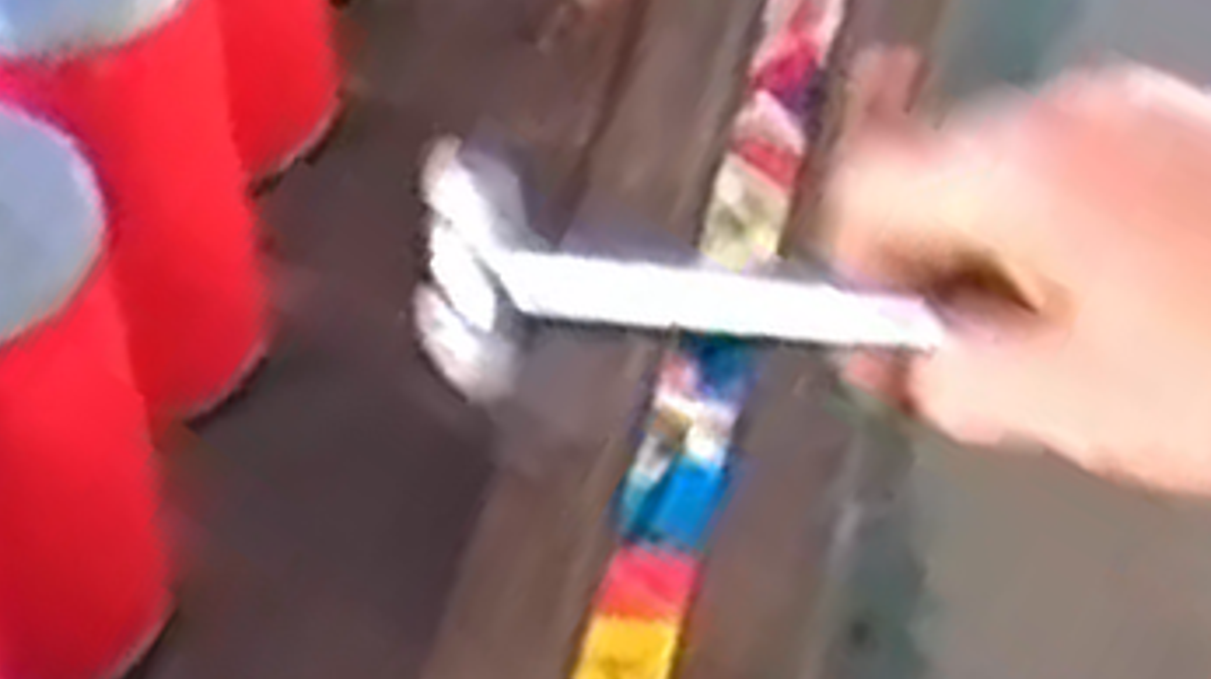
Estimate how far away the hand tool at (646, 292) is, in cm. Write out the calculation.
Edges: (424, 160), (941, 342)
Real span across the view ~ 11.6 cm
Span in the image = sqrt((941 - 424)**2 + (342 - 160)**2) = 548 px
Focal length ~ 2730 px
Depth = focal length * real span / span in the image = 2730 * 11.6 / 548 = 57.8 cm
